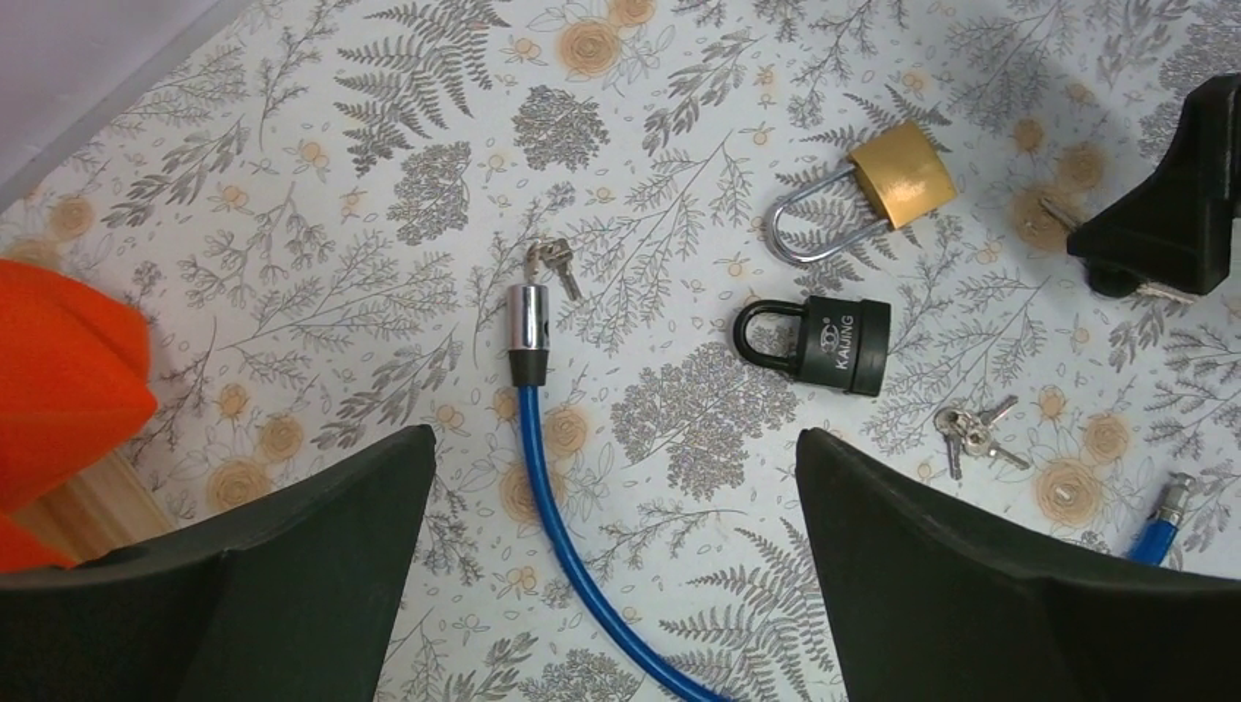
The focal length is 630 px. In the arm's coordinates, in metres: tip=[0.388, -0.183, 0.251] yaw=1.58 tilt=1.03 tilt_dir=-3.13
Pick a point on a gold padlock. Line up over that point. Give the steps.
Gold padlock: pixel (893, 164)
Going straight down, the gripper lands at: (617, 448)
Gap right in the image ≈ 0.169 m
Gap up in the image ≈ 0.173 m
Image right, in the arm's axes = (cos(yaw), sin(yaw)) = (cos(1.58), sin(1.58)) = (-0.009, 1.000)
Image up, in the arm's axes = (-sin(yaw), cos(yaw)) = (-1.000, -0.009)
Move = gap right × image right + gap up × image up = 0.169 × (-0.009, 1.000) + 0.173 × (-1.000, -0.009) = (-0.175, 0.167) m
Goal = tip + move = (0.388, -0.183) + (-0.175, 0.167) = (0.213, -0.016) m
Distance to move = √((-0.175)² + 0.167²) = 0.242 m
Already lined up (within 0.02 m)? 0.242 ≥ 0.02, so no
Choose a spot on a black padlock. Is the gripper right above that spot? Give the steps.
Black padlock: pixel (837, 359)
Going straight down, the gripper lands at: (617, 448)
Gap right in the image ≈ 0.127 m
Gap up in the image ≈ 0.052 m
Image right, in the arm's axes = (cos(yaw), sin(yaw)) = (cos(1.58), sin(1.58)) = (-0.009, 1.000)
Image up, in the arm's axes = (-sin(yaw), cos(yaw)) = (-1.000, -0.009)
Move = gap right × image right + gap up × image up = 0.127 × (-0.009, 1.000) + 0.052 × (-1.000, -0.009) = (-0.053, 0.127) m
Goal = tip + move = (0.388, -0.183) + (-0.053, 0.127) = (0.335, -0.056) m
Distance to move = √((-0.053)² + 0.127²) = 0.138 m
Lined up (within 0.02 m)? 0.138 ≥ 0.02, so no
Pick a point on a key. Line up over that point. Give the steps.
Key: pixel (558, 255)
Going straight down, the gripper lands at: (617, 448)
Gap right in the image ≈ -0.038 m
Gap up in the image ≈ 0.120 m
Image right, in the arm's axes = (cos(yaw), sin(yaw)) = (cos(1.58), sin(1.58)) = (-0.009, 1.000)
Image up, in the arm's axes = (-sin(yaw), cos(yaw)) = (-1.000, -0.009)
Move = gap right × image right + gap up × image up = -0.038 × (-0.009, 1.000) + 0.120 × (-1.000, -0.009) = (-0.120, -0.039) m
Goal = tip + move = (0.388, -0.183) + (-0.120, -0.039) = (0.268, -0.222) m
Distance to move = √((-0.120)² + (-0.039)²) = 0.126 m
Already lined up (within 0.02 m)? 0.126 ≥ 0.02, so no
